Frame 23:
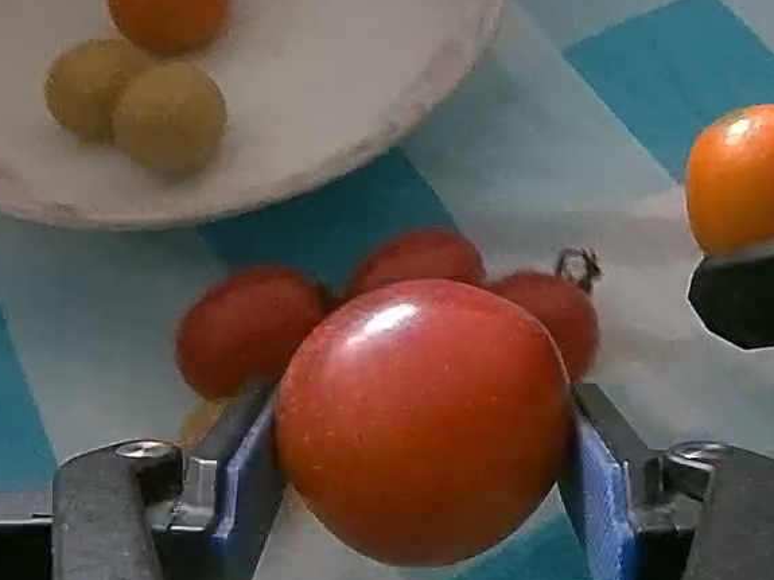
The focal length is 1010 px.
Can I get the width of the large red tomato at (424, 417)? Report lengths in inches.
Around 1.6 in.
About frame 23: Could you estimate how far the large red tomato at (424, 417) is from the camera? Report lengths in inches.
Around 4.9 in.
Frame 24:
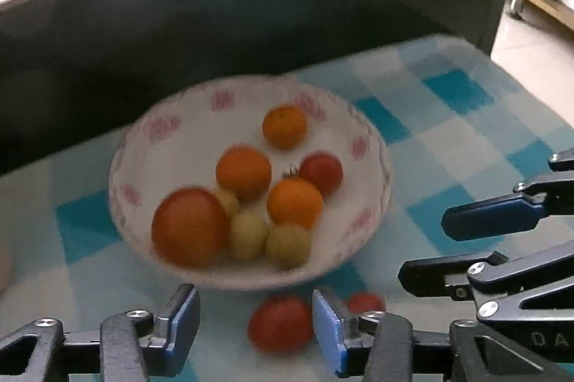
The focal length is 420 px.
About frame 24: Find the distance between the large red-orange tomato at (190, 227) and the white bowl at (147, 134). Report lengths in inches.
Around 4.3 in.
